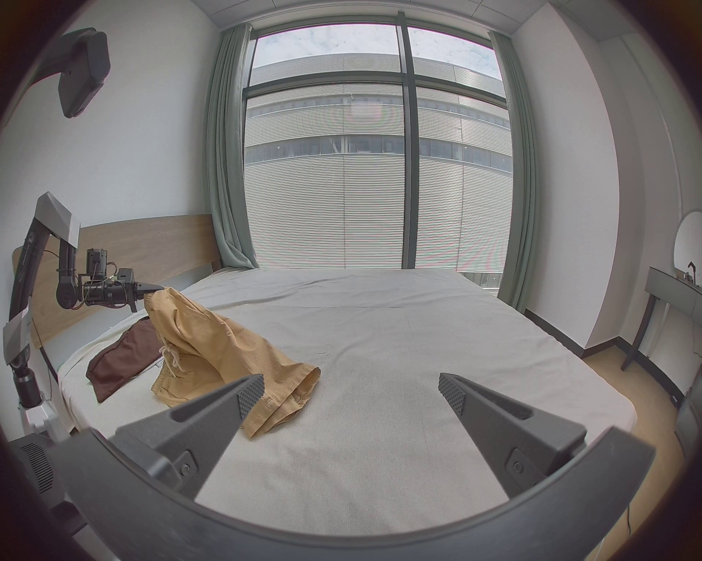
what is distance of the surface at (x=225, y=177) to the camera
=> It's roughly 120.6 cm from the lens.
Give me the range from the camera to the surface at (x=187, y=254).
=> 109.2 cm or so.
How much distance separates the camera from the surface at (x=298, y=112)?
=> 120.2 cm, roughly.
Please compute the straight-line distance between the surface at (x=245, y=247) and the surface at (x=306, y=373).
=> I'd say 135.7 cm.
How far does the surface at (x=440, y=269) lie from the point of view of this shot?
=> 144.5 cm.
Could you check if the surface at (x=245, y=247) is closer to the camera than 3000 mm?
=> Yes.
